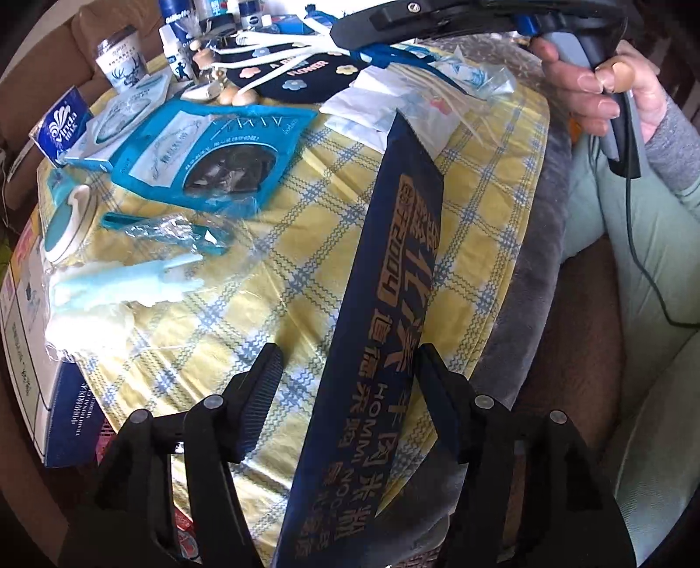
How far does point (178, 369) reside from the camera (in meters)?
0.12

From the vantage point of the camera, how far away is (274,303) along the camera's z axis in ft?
0.42

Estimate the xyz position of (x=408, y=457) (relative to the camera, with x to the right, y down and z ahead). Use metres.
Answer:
(0.027, 0.080, 0.101)

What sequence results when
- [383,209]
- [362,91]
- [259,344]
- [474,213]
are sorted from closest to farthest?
[383,209] → [259,344] → [474,213] → [362,91]

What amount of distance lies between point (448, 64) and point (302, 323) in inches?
11.27

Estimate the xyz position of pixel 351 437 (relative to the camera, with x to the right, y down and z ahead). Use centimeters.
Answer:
(0.1, 5.1, 7.8)

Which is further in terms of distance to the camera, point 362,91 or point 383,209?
point 362,91

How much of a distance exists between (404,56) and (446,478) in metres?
0.20

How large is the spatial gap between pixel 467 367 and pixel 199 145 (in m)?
0.22

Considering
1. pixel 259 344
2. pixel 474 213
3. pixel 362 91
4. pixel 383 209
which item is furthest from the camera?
pixel 362 91

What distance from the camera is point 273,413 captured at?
0.11 meters

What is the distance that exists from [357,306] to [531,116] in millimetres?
305

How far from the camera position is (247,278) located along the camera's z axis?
5.28 inches

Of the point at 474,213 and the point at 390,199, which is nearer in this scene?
the point at 390,199

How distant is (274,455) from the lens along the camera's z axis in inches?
4.00

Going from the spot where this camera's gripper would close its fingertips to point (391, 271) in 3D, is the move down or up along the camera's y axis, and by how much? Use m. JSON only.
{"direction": "up", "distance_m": 0.039}

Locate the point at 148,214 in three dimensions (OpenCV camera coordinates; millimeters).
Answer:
(-144, -49, 152)

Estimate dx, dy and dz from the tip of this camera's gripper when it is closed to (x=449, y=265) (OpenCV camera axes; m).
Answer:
(0.054, -0.044, 0.006)

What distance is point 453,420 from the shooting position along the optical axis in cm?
6.9

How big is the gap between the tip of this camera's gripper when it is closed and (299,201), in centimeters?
9.0

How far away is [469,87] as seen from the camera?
20.3cm

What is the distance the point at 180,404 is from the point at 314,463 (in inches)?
3.41

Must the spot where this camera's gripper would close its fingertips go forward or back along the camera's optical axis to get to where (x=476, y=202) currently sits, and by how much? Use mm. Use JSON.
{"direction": "forward", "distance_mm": 23}

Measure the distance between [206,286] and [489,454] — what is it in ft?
0.47

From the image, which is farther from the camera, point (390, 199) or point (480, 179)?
point (480, 179)

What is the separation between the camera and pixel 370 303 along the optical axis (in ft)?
0.29

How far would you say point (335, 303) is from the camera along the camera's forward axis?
0.13 metres
